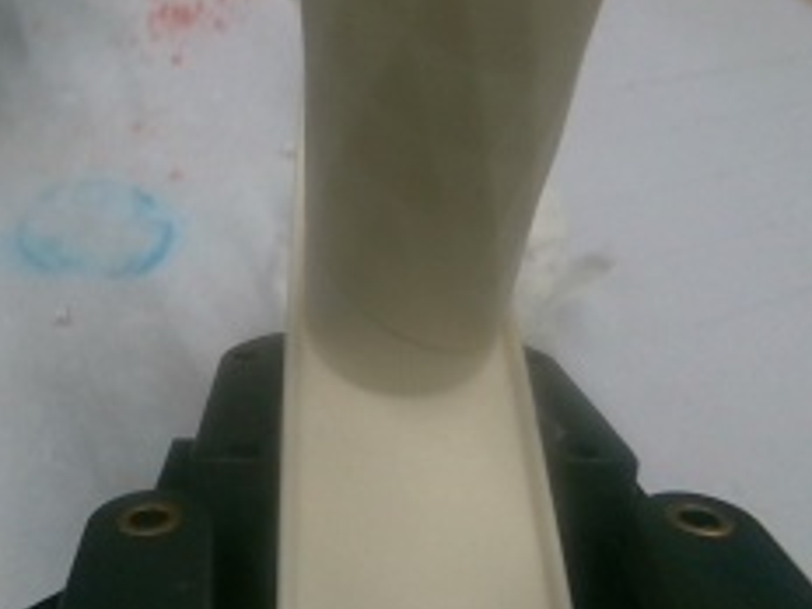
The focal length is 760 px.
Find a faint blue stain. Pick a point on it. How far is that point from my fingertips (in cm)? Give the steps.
Where the fingertips would meet: at (381, 421), depth ≈ 11.2 cm
Faint blue stain: at (96, 229), depth ≈ 24.5 cm
Ahead = object depth − fingertip depth = 24.5 − 11.2 = 13.3 cm
Right of the fingertips ≈ -8.1 cm
Down from the fingertips ≈ -5.4 cm
Distance = √(ahead² + right² + down²) = √(13.3² + (-8.1)² + (-5.4)²) = 16.5 cm
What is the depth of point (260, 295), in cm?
23.6
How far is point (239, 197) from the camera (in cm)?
26.1
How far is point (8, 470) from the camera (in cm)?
19.3
